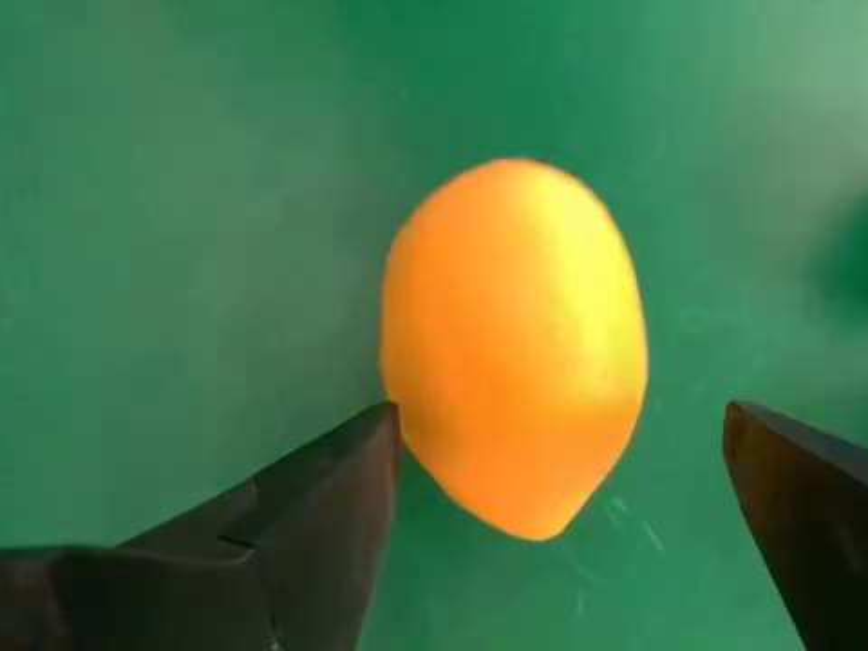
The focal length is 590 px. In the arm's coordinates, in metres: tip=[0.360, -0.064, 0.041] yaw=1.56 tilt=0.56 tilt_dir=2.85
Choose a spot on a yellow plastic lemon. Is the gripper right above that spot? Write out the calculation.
Yellow plastic lemon: pixel (512, 310)
Spot straight below the gripper: (571, 424)
Gap right in the picture: about -0.012 m
Gap up in the picture: about 0.021 m
Picture right, in the arm's axes = (cos(yaw), sin(yaw)) = (cos(1.56), sin(1.56)) = (0.011, 1.000)
Picture up, in the arm's axes = (-sin(yaw), cos(yaw)) = (-1.000, 0.011)
Move = gap right * picture right + gap up * picture up = -0.012 * (0.011, 1.000) + 0.021 * (-1.000, 0.011) = (-0.021, -0.012) m
Goal = tip + move = (0.360, -0.064) + (-0.021, -0.012) = (0.339, -0.076) m
Distance to move = sqrt((-0.021)^2 + (-0.012)^2) = 0.024 m
Lined up (within 0.02 m)? 0.024 >= 0.02, so no
